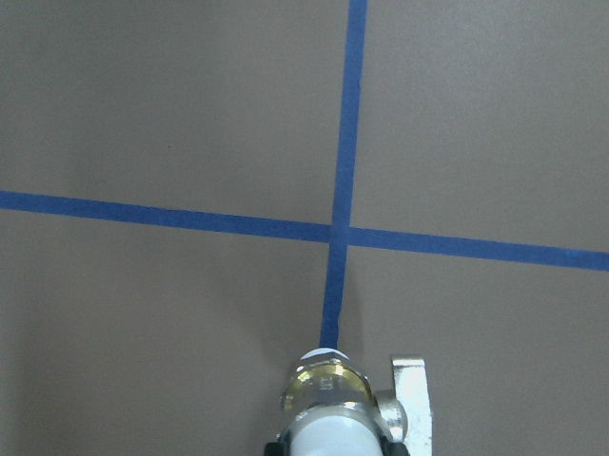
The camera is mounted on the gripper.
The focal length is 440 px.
Distance from point (494, 144) to point (203, 18)? (Unit: cm)

17.6 centimetres.

Determine the distance from point (59, 390) to point (380, 237). (Unit: cm)

19.8 centimetres.

Does point (9, 63) fall at a range of less than 40 centimetres from the camera? Write 1 for yes and 0 for no.

1

Depth estimate for point (123, 93), please. (Unit: cm)

24.7 centimetres.

please estimate depth for point (380, 237)
(Unit: cm)

24.3 centimetres.

Work out how far point (494, 144) is from the camera's viewpoint. (Unit: cm)

24.2 centimetres.

What's the distance from my viewpoint to point (115, 215)? (Unit: cm)

24.6 centimetres.

